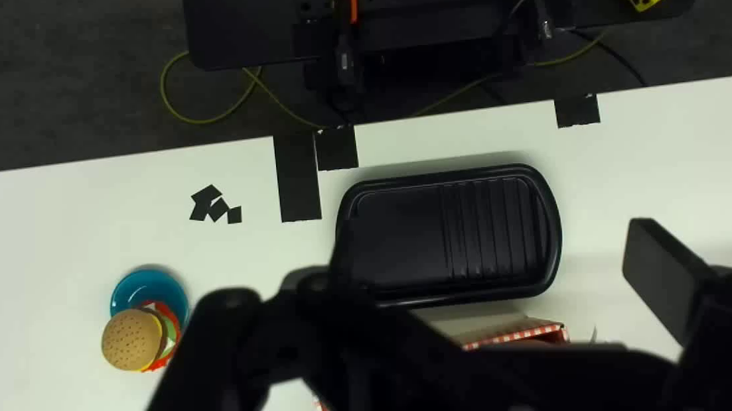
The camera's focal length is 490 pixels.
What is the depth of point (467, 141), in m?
0.583
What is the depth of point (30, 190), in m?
0.617
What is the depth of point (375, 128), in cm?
59.0
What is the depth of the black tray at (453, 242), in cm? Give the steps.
Real span ≈ 15.1 cm
Edges: (439, 173), (451, 303)
Span in the image = √((451 − 439)² + (303 − 173)²) = 131 px
Depth = focal length × real span / span in the image = 490 × 15.1 / 131 = 56.5 cm
